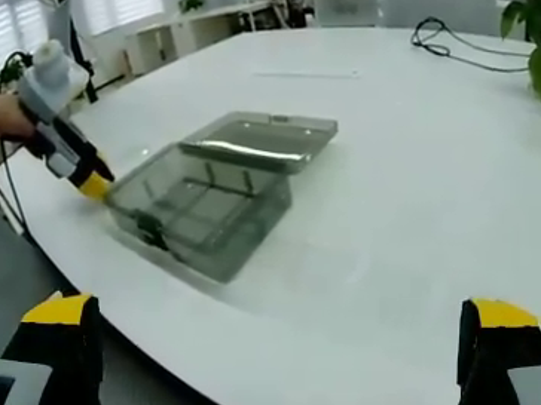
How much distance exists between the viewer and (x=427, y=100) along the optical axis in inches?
17.43

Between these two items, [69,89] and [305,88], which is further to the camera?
[305,88]

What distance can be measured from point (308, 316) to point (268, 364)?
4.5 cm

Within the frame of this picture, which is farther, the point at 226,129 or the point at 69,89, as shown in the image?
the point at 226,129

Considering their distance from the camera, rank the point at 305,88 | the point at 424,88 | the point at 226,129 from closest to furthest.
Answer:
the point at 226,129, the point at 424,88, the point at 305,88

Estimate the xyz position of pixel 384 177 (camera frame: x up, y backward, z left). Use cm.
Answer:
(2.5, -31.4, -11.9)

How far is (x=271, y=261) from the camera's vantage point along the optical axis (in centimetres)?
25.8

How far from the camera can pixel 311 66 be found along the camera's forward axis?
672mm

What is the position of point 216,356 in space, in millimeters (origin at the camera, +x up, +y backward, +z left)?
(-108, -198, 37)

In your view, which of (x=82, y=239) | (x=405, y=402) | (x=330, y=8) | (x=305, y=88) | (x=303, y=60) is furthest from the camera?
(x=330, y=8)

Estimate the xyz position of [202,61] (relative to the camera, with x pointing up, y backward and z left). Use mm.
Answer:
(445, -917, 220)

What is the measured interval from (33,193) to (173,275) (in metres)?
0.37

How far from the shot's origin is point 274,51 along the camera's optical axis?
857 mm

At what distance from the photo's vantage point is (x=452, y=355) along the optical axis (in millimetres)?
161

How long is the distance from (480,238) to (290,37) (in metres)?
1.00

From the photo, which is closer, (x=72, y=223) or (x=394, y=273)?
(x=394, y=273)

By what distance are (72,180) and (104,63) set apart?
16.336 ft

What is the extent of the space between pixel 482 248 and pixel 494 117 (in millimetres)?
267

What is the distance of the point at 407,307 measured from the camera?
0.20 meters

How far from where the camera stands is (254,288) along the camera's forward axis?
23.9 centimetres

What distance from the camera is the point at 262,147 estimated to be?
35.5 centimetres

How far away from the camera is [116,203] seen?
279mm

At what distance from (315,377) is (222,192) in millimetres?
222
